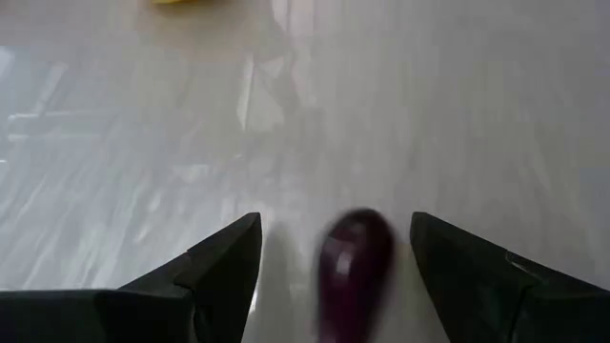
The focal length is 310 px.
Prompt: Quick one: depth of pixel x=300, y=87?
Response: 15.3cm

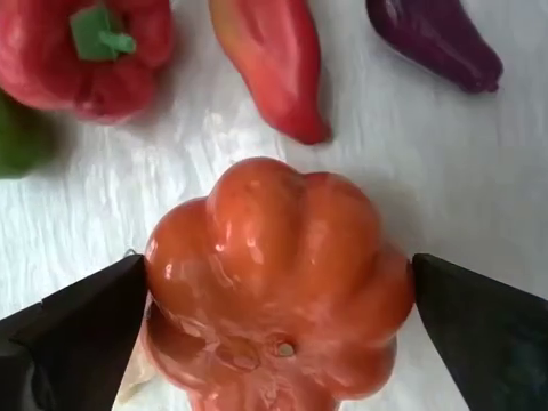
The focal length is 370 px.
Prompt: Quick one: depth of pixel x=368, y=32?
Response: 14.8cm

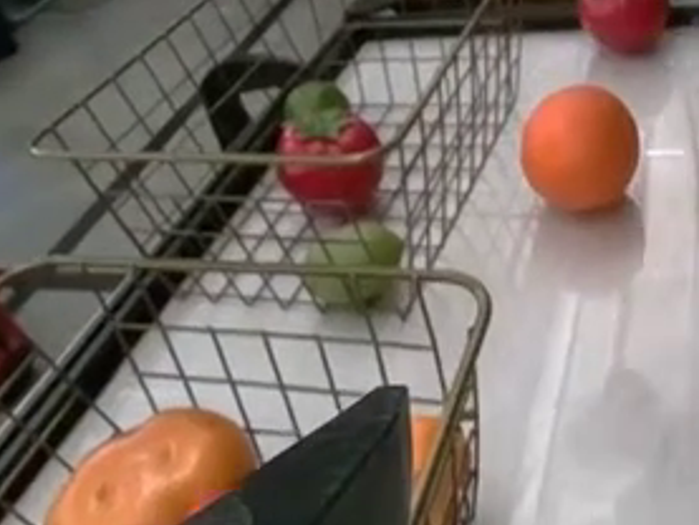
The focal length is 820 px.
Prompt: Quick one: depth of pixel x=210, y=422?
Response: 36.1cm

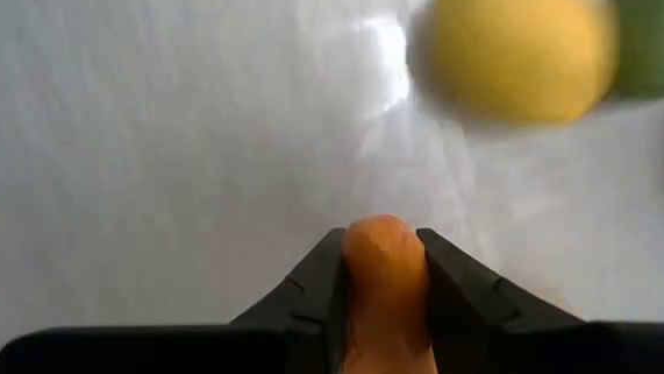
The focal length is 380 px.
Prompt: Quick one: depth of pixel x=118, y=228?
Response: 17.6cm

